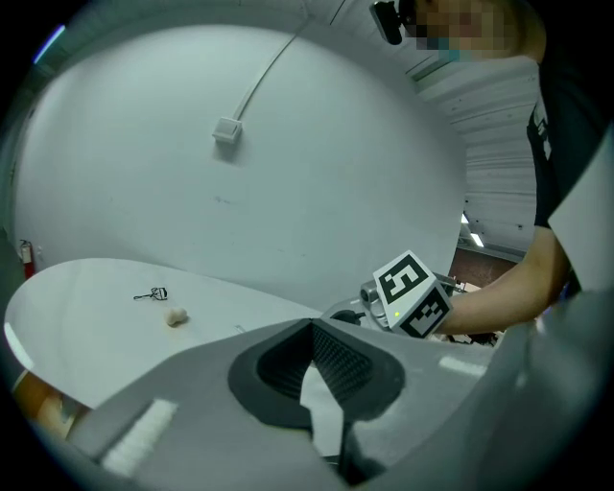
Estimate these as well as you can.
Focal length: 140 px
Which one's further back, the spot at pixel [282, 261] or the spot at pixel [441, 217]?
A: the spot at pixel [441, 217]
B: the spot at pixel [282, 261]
A
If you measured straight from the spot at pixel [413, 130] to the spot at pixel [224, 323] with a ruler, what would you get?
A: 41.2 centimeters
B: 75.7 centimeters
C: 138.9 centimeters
C
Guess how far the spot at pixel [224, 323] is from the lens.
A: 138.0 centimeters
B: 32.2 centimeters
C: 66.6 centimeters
B
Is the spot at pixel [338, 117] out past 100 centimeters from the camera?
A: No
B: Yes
A
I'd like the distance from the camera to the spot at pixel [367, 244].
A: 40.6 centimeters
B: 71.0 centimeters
B
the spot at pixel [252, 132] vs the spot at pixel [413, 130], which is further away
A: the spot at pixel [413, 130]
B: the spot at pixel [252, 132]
A
